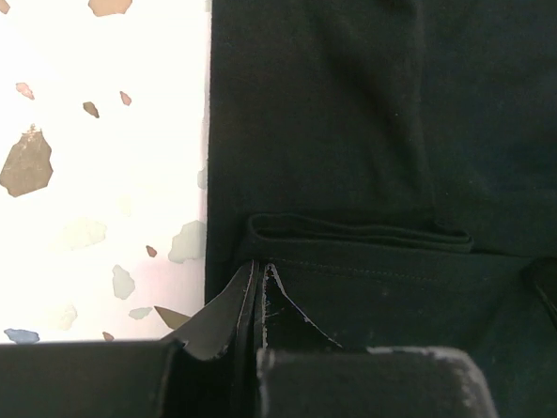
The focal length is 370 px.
Q1. Give me the direct distance from pixel (510, 410) to pixel (19, 148). In cm, please. Leave out the unit.
A1. 29.2

Q2. Give me the direct distance from pixel (535, 24) to pixel (369, 355). In cm, please. Leave out the unit.
A2. 19.2

Q3. Give me the direct distance from pixel (85, 72) to pixel (490, 72). In cm, please. Leave out the unit.
A3. 16.5

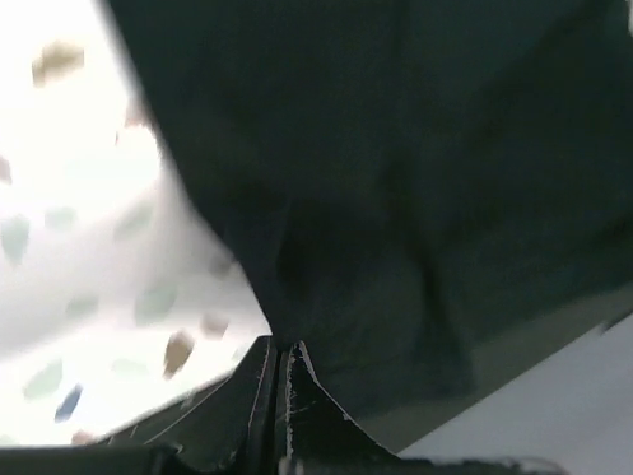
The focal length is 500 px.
Q4. Give me the direct distance from pixel (1, 367) to pixel (437, 204). In cm, please. Leave out the unit.
A4. 19.7

Q5. Give me the direct distance from pixel (325, 425) to pixel (520, 187). In cm, please. Leave out the unit.
A5. 22.3

Q6. Give me the direct distance from pixel (35, 245) to pixel (70, 392). In cm, please. Leave out the unit.
A6. 6.3

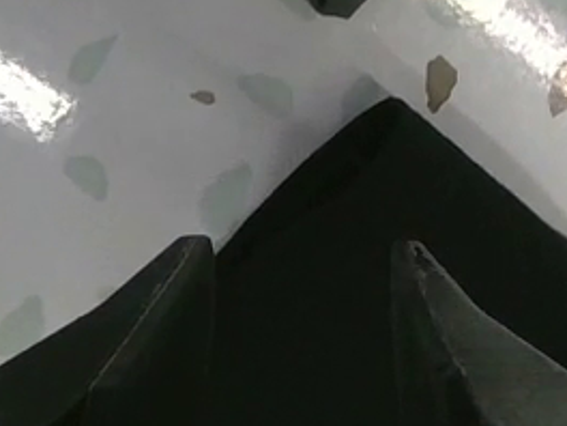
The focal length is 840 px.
Q7. Give me the direct distance from pixel (310, 50) to pixel (254, 52). In cm, please. Leave out the unit.
A7. 1.2

Q8. Give me the direct distance from pixel (168, 356) to pixel (160, 97). In cm, please. Leave out the unit.
A8. 8.7

Q9. Give me the direct distance from pixel (323, 61) to pixel (41, 422). In cm, please. Leave out the unit.
A9. 12.0

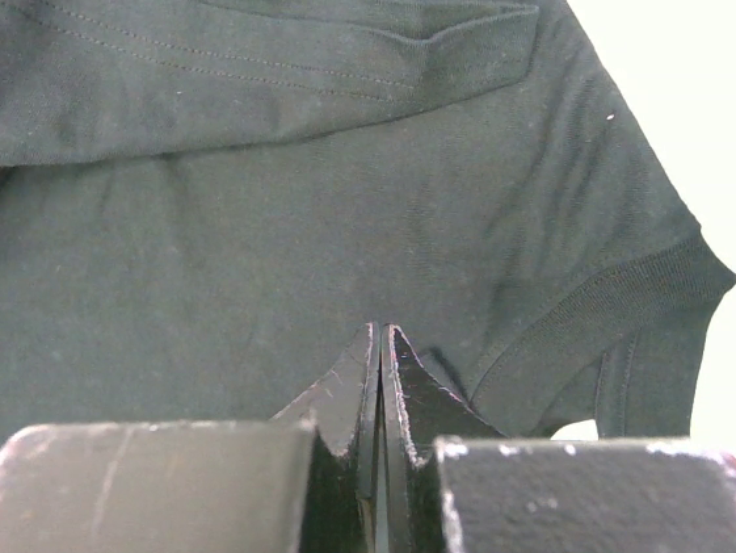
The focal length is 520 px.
Q10. Give me the direct distance from pixel (197, 287) to pixel (243, 145). In cm, please. Leave out the unit.
A10. 6.2

Q11. Give me the direct distance from pixel (324, 268) to pixel (594, 174). In cm, please. Leave out the unit.
A11. 10.3

Q12. Give me the direct distance from pixel (154, 339) to pixel (266, 146). In cm, please. Leave out the unit.
A12. 10.0

